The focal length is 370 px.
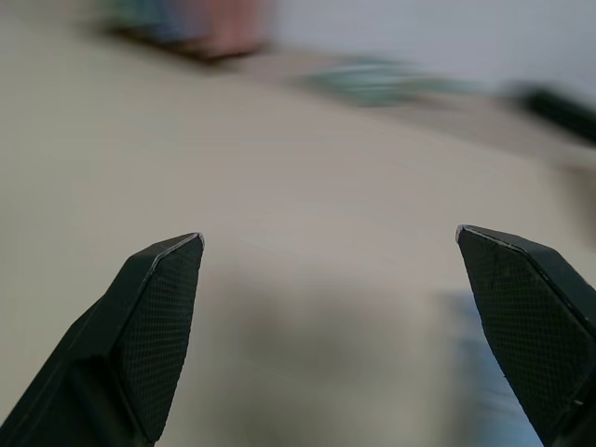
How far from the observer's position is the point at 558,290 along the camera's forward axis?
0.213 ft

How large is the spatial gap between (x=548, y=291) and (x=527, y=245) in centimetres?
1.4

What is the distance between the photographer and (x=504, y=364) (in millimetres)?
79

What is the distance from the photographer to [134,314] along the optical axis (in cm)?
6.4

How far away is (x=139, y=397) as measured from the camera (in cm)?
6.4

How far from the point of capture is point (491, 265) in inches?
3.35

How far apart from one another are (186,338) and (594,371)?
0.263ft

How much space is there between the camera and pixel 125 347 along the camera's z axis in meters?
0.060

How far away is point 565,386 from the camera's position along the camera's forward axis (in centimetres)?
6.2

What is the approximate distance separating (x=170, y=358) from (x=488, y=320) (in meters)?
0.072

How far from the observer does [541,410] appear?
0.222ft

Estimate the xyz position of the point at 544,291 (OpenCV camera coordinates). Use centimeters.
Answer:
(4.6, 1.3, 6.7)

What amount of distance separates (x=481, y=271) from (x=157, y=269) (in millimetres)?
75

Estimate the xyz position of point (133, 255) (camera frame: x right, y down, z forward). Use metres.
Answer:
(-0.033, 0.007, 0.076)

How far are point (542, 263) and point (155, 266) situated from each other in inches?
2.98

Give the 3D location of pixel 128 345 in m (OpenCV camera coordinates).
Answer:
(-0.027, 0.020, 0.061)

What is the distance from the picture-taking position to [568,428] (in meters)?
0.062

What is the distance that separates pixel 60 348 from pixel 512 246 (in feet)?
0.287
